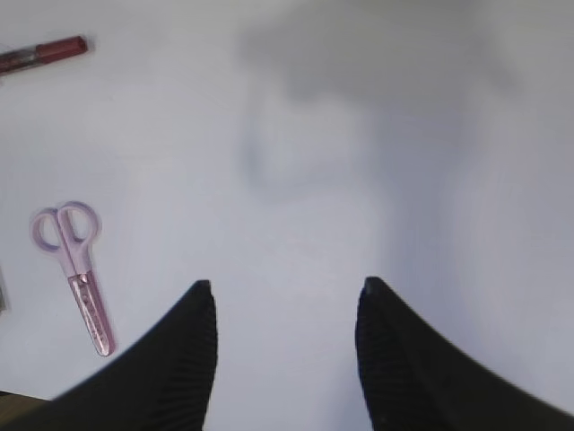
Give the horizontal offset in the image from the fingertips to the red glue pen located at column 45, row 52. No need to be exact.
17cm to the left
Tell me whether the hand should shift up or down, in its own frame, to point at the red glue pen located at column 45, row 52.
up
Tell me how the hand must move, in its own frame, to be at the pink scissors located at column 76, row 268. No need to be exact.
16cm to the left, 12cm down and 20cm forward
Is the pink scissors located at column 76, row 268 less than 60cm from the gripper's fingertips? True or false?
true
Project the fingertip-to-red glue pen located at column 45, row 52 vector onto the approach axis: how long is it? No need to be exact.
24cm
